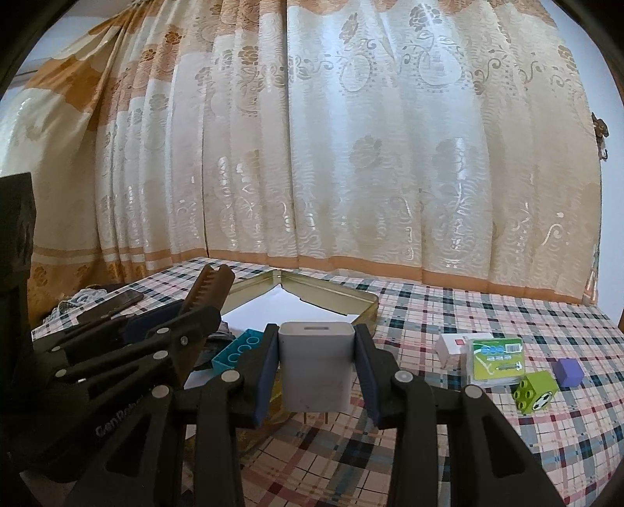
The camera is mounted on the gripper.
Query: Give a pixel on the white charger plug, and its distance along the optical axis in inches.
Result: (317,371), 4.3 inches
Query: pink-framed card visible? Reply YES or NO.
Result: NO
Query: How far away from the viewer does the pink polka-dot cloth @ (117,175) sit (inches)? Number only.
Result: No pink polka-dot cloth visible
Query: Find a green card pack. Give the pixel, then the depth in inches.
Result: (495,361), 7.1 inches
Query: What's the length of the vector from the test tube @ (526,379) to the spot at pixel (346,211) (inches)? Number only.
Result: No test tube in view
Query: Compare the spot at pixel (183,136) with the white box @ (452,345): which one is closer to the camera?
Result: white box @ (452,345)
